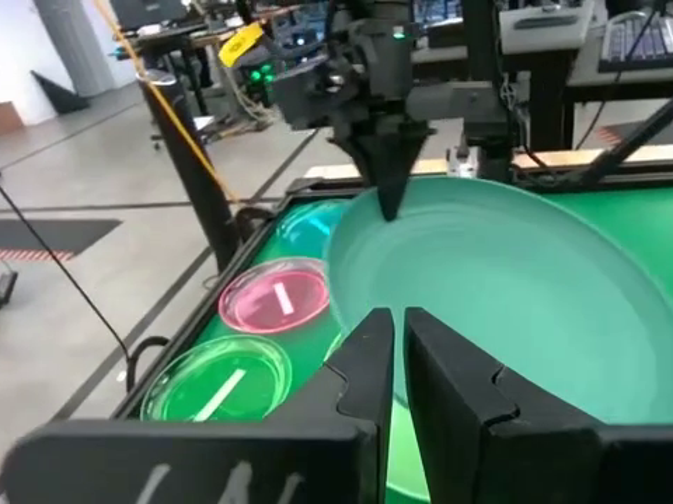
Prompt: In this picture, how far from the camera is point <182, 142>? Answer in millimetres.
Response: 1577 mm

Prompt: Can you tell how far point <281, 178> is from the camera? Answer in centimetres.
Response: 311.9 cm

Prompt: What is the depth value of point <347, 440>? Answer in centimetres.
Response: 3.3 cm

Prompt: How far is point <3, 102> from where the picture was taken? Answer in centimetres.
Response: 542.4 cm

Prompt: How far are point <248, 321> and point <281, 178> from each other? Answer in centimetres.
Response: 262.7 cm

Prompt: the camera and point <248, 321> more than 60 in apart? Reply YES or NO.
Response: NO

